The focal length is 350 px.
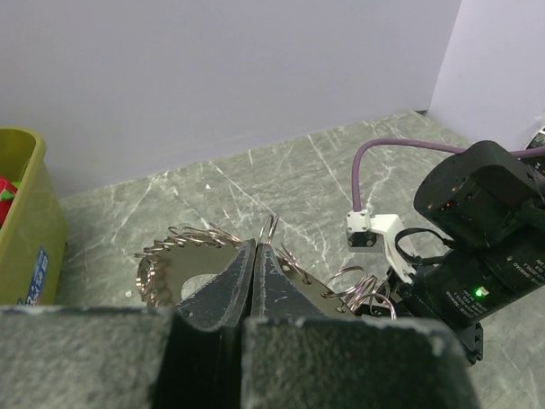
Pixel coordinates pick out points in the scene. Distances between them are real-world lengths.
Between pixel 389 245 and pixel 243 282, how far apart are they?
249mm

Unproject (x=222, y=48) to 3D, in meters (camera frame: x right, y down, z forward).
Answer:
(-0.088, -0.270, 0.612)

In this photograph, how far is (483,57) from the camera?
77.6 cm

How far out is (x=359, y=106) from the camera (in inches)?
33.17

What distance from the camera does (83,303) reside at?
455 mm

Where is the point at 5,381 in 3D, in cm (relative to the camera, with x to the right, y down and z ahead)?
(-2.3, 1.5, 3.0)

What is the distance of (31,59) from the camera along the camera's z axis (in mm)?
496

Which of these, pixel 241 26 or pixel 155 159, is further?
pixel 155 159

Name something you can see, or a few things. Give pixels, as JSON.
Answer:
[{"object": "keyring", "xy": [186, 236]}]

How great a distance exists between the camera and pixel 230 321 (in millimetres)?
70

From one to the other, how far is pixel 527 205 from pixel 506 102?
2.142ft

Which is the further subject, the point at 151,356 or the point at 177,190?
the point at 177,190

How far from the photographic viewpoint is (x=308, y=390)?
29 millimetres

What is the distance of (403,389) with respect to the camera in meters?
0.03

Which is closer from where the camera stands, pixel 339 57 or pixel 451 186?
pixel 451 186

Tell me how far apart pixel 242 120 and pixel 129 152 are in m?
0.23

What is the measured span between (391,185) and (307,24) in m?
0.34

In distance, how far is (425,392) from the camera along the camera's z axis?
0.03 metres
